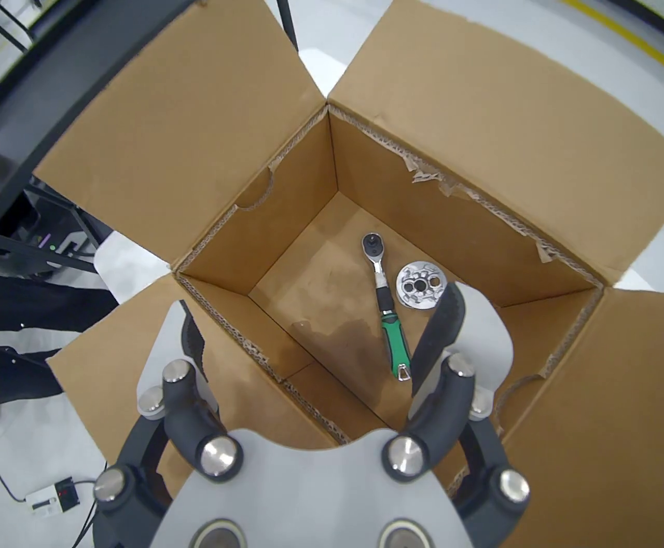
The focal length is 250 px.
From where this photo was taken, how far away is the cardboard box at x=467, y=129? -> 209 mm
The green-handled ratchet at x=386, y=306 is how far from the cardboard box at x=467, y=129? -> 219 mm
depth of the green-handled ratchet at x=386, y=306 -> 338 mm
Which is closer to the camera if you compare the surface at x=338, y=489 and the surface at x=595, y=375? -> the surface at x=338, y=489
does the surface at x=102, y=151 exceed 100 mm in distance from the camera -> yes
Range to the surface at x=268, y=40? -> 198 mm
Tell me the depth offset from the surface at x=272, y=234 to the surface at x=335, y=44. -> 893 mm
